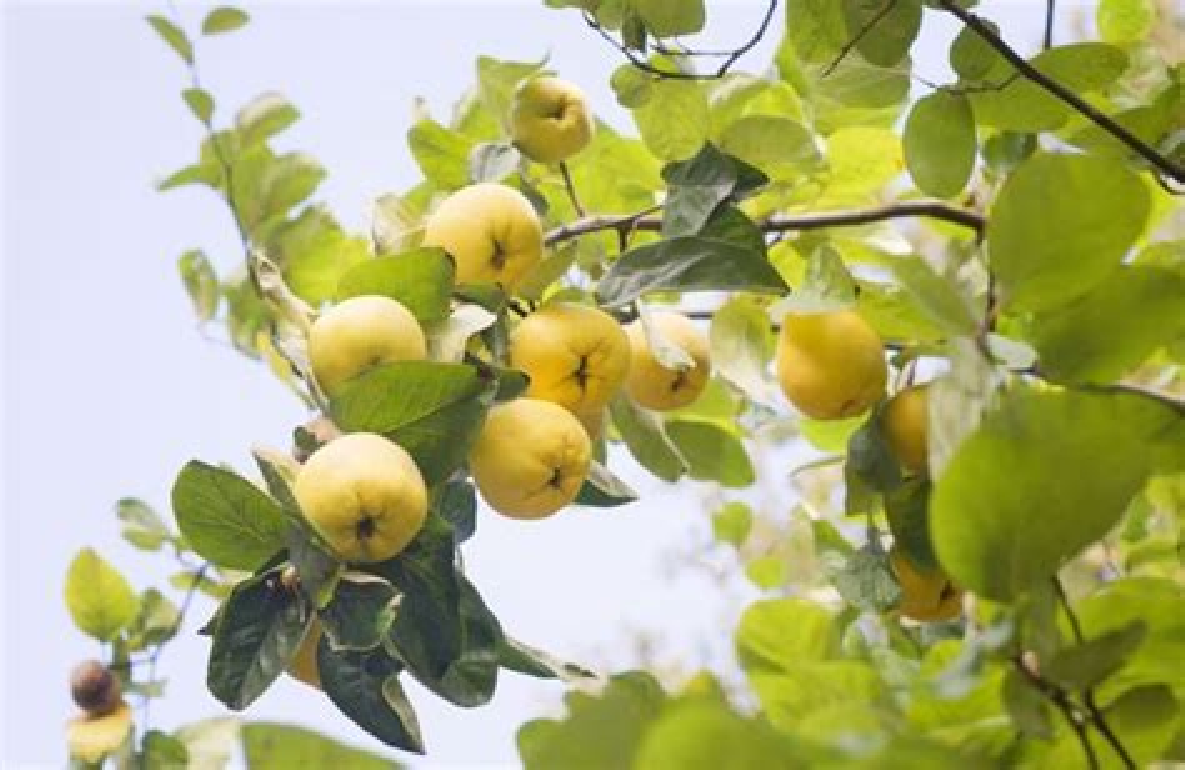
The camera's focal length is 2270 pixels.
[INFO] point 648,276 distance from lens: 131 cm
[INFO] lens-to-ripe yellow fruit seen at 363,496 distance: 112 cm
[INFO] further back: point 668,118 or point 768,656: point 668,118
